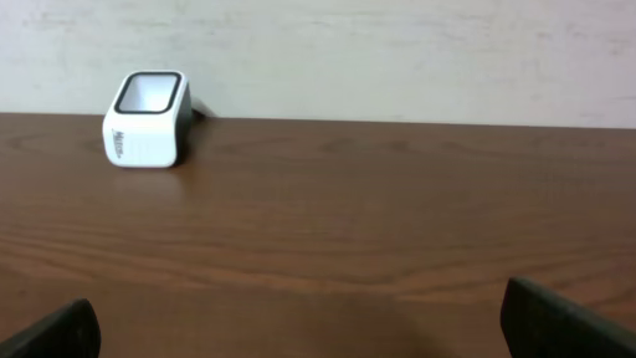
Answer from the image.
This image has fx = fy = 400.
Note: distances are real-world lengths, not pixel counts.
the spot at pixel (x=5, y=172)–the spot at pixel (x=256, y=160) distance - 12.1 inches
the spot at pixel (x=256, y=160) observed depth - 19.8 inches
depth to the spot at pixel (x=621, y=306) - 12.7 inches
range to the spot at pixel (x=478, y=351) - 11.1 inches
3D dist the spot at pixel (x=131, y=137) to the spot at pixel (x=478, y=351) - 16.1 inches
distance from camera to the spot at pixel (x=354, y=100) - 23.6 inches
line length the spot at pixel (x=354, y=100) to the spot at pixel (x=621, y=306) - 15.4 inches
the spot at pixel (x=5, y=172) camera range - 18.1 inches
